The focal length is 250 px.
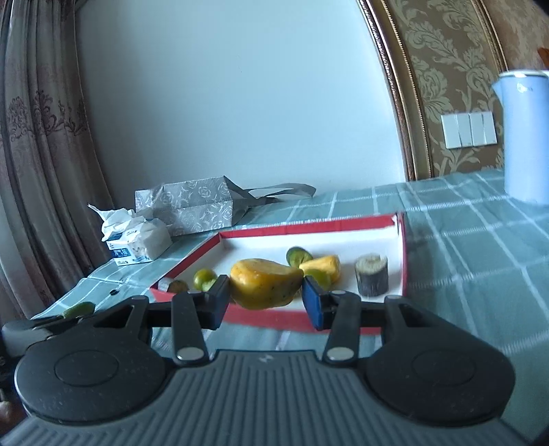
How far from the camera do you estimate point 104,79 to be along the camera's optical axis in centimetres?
89.9

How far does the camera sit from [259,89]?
72.7 centimetres

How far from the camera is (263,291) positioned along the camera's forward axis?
0.12m

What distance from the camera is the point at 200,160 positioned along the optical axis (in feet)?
2.91

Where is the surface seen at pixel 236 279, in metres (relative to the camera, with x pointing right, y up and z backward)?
(-0.014, -0.031, -0.126)

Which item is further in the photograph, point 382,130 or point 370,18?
point 382,130

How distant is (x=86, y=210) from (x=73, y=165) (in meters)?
0.20

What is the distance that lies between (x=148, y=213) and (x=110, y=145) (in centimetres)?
71.3

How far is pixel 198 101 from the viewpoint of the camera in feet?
2.65

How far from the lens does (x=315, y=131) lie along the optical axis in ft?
2.37

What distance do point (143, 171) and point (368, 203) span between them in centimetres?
90.4

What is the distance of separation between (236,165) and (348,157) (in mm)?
366

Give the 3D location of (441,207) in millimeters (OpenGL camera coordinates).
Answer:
(306, 19, -366)

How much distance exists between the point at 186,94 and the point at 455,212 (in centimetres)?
87.6

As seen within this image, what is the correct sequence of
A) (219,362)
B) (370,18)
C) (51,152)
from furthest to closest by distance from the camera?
(51,152)
(370,18)
(219,362)

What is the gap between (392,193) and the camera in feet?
1.64

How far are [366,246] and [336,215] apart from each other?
0.15 metres

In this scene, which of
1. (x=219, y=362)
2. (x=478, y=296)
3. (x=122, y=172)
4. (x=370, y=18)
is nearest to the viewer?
(x=219, y=362)

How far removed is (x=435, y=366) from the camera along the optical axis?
0.144ft

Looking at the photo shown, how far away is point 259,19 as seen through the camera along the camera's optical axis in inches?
24.84

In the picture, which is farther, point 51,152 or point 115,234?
point 51,152

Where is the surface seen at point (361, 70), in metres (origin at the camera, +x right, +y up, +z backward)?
(0.275, 0.421, -0.603)

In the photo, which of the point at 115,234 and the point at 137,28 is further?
the point at 137,28
